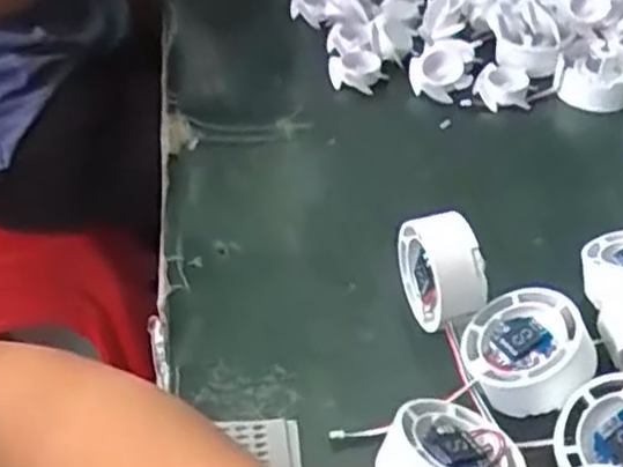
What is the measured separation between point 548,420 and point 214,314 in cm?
16.8

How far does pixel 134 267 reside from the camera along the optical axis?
84.7cm

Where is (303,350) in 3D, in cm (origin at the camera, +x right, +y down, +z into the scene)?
(-0.4, 5.6, 39.3)

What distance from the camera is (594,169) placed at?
54.4 cm

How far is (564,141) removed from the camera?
1.785ft

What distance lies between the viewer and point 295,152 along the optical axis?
52.8cm

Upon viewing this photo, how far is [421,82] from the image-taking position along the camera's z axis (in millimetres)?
548

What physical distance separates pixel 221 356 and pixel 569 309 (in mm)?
160

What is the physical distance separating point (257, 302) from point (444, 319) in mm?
98

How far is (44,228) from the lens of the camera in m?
0.811

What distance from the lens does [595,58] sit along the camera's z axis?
541 mm

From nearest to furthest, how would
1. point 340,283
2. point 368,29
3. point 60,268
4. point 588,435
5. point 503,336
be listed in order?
point 588,435
point 503,336
point 340,283
point 368,29
point 60,268

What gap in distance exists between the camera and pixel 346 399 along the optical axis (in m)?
0.376

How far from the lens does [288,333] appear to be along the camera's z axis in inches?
15.87

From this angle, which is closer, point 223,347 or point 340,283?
point 223,347

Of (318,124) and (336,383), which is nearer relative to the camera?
(336,383)

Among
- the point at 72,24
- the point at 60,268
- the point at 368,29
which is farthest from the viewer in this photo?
the point at 60,268

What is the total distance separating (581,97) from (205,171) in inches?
9.91

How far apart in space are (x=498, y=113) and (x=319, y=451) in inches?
11.02

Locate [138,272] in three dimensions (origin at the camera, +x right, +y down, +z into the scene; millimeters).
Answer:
(-181, 40, 858)

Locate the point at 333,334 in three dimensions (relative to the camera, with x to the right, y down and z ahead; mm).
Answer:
(11, 50, 402)

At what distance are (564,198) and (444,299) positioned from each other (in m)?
0.201

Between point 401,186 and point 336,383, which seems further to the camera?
point 401,186
